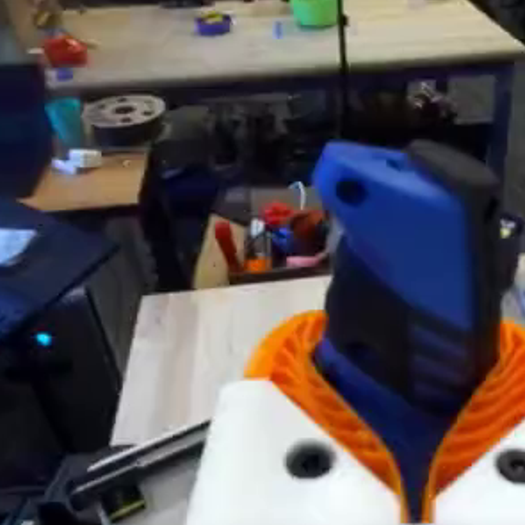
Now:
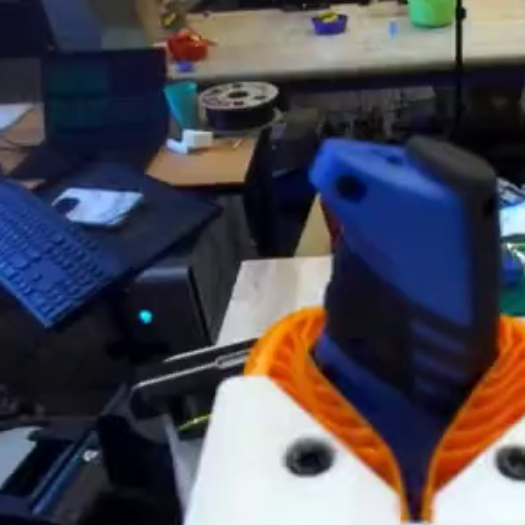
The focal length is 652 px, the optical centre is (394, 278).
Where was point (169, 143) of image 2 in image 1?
[55, 162]
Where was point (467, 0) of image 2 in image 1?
[348, 2]
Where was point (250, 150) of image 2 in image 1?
[141, 168]
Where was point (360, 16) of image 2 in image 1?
[244, 16]
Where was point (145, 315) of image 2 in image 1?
[45, 337]
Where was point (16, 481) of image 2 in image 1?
out of view
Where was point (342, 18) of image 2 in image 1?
[226, 19]
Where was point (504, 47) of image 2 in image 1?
[387, 50]
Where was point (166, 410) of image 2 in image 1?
[99, 502]
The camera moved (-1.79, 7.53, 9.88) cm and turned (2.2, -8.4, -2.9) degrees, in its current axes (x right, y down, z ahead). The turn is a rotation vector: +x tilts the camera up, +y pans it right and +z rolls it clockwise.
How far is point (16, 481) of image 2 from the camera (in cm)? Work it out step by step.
Same point in image 1: out of view, so can't triangulate
Depth: about 35.9 cm
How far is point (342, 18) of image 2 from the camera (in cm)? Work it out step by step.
Same point in image 1: (226, 19)
Lens distortion: small
Without the rotation = (226, 19) rotated by (-2.2, 8.4, 2.9) degrees = (339, 48)
Shift in y = 48 - 18 = 30 px
Pixels from centre = 48 - 278 = -230 px
Depth = (focal length * move down - pixels from centre * move ahead) / shift = (652 * 7.53 - (-230) * 9.88) / 30 = (4909.56 - (-2272.4)) / 30 = 7181.96 / 30 = 239.4 cm
